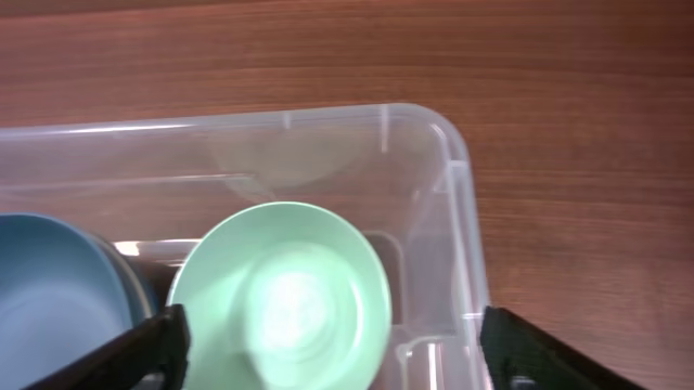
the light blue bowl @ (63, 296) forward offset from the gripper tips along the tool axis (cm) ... 11.0
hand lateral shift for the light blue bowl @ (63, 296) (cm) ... 18.9 left
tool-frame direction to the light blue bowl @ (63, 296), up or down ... down
